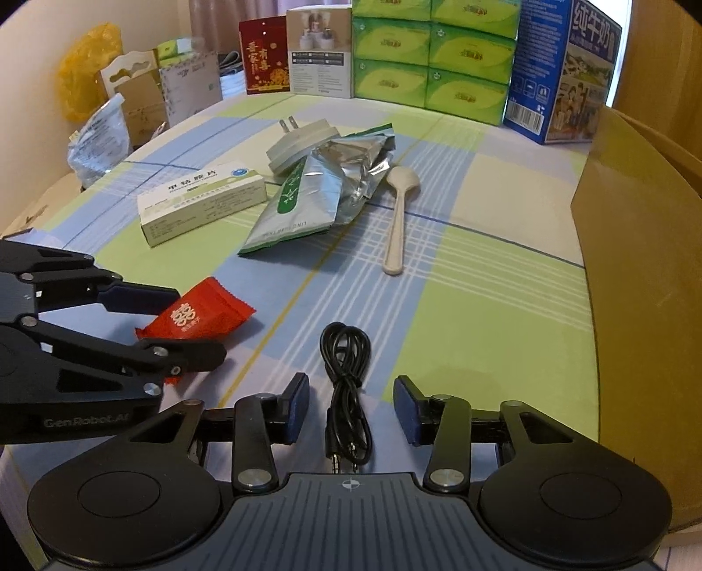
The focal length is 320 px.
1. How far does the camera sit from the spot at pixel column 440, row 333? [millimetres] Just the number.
196
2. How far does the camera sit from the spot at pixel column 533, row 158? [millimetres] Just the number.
373
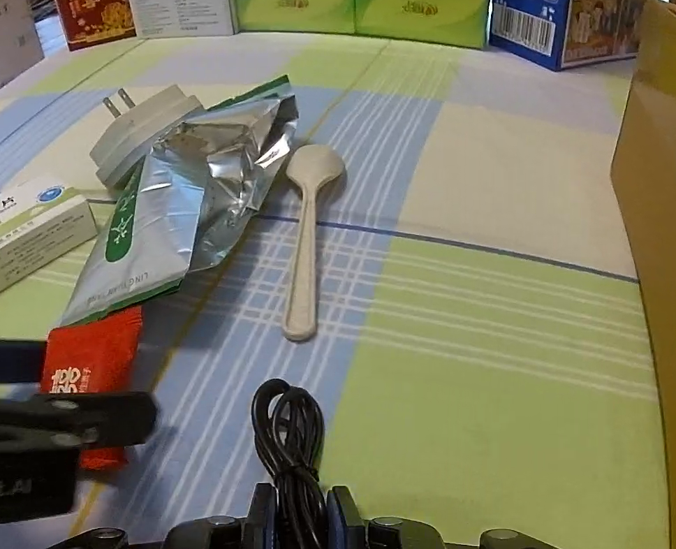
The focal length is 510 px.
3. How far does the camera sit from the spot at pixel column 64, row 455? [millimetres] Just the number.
104
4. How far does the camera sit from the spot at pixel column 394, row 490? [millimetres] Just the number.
167
